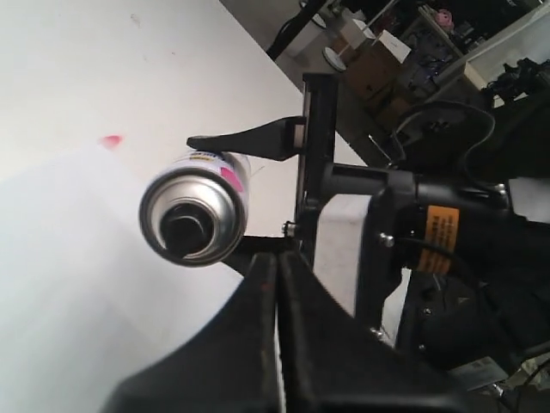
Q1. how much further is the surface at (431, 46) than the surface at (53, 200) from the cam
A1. Approx. 3.815 m

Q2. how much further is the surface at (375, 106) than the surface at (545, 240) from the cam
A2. Approx. 3.449 m

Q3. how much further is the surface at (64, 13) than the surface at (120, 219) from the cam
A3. Approx. 0.131 m

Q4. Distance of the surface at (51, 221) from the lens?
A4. Approx. 0.346 m

